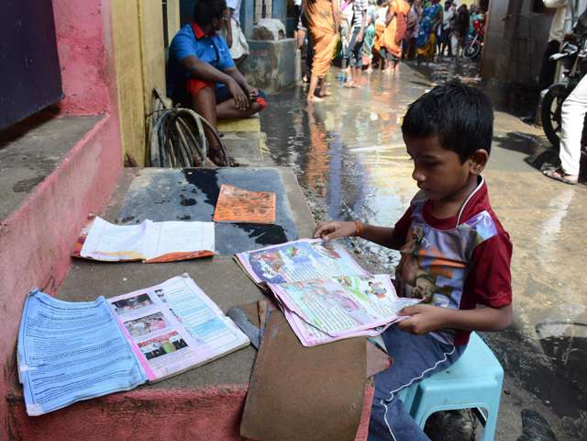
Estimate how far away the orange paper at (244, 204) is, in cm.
244.9
